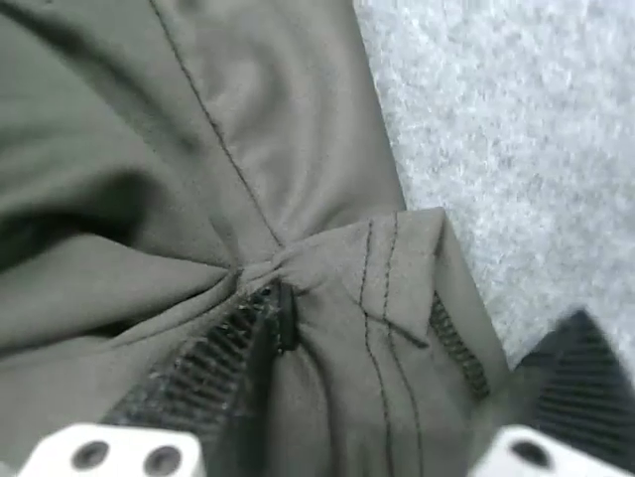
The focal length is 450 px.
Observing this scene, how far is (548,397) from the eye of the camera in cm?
9.3

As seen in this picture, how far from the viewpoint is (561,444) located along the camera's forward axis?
0.08 meters

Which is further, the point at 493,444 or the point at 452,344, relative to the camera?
the point at 452,344

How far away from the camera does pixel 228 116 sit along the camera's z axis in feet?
0.45

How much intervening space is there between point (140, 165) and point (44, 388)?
0.07 metres

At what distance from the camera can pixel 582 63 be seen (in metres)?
0.14

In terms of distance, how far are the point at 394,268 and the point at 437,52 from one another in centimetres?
6.6

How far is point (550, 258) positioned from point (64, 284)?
0.14 metres

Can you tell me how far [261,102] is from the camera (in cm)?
13.9

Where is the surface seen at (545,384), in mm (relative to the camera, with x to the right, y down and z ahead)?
(50, 32, 97)

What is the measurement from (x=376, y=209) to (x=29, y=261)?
0.10 metres

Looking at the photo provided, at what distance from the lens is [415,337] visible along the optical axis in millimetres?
127

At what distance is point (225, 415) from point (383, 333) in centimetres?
5.3

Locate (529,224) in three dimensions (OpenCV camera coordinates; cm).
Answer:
(6.4, -0.2, 13.4)

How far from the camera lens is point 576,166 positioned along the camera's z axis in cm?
13.4

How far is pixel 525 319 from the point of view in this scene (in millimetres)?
133

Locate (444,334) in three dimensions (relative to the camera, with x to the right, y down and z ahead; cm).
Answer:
(3.7, 2.9, 12.8)

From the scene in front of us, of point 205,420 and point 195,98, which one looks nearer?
point 205,420

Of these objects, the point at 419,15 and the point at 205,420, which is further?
the point at 419,15

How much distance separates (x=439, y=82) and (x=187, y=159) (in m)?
0.08

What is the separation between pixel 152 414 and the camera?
8.9 cm
